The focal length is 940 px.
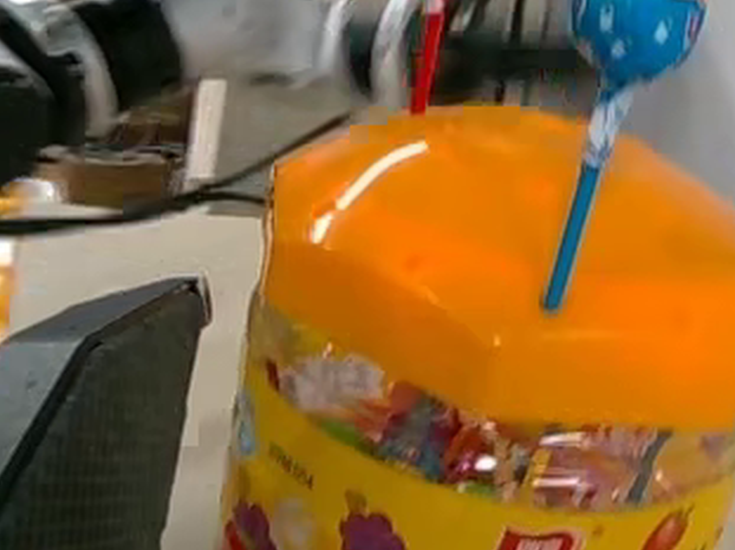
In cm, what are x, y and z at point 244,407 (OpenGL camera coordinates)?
(-3.0, -3.3, -23.8)

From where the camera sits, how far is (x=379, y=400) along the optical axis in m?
0.198

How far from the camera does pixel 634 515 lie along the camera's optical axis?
19.9cm

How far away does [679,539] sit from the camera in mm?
208

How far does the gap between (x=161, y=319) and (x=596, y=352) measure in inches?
4.36

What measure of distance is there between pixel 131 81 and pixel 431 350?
27.5 centimetres

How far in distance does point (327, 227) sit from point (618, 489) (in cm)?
8.4

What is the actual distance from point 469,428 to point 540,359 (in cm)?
2.2

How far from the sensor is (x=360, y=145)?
9.17 inches

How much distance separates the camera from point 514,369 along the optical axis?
181 millimetres

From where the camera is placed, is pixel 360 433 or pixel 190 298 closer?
pixel 190 298

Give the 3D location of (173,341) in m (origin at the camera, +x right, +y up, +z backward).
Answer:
(-0.019, -0.007, -0.096)

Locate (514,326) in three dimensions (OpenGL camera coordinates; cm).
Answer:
(2.9, -1.0, -18.0)

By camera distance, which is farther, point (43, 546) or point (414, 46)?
point (414, 46)

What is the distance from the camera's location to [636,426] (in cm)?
19.0

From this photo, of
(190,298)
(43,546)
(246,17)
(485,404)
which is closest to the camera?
(43,546)

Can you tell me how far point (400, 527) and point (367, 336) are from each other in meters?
0.042

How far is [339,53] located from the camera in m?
0.458

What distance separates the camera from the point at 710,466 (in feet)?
0.664

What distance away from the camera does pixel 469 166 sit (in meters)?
0.220

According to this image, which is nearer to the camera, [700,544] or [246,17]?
[700,544]

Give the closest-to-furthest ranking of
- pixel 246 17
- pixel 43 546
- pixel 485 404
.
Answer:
pixel 43 546 < pixel 485 404 < pixel 246 17

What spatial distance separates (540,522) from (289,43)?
31.4 centimetres
